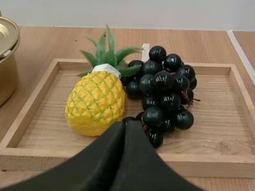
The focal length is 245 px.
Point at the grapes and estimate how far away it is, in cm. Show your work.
Pixel: (163, 85)
Edge pixels: (154, 76), (172, 86)
Apparent size = sqrt((172 - 154)^2 + (86 - 76)^2) = 21 px
True size: about 2.0 cm
Distance = focal length * true size / apparent size = 245 * 2.0 / 21 = 23.3 cm
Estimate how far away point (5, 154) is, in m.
0.222
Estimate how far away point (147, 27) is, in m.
0.488
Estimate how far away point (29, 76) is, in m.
0.353
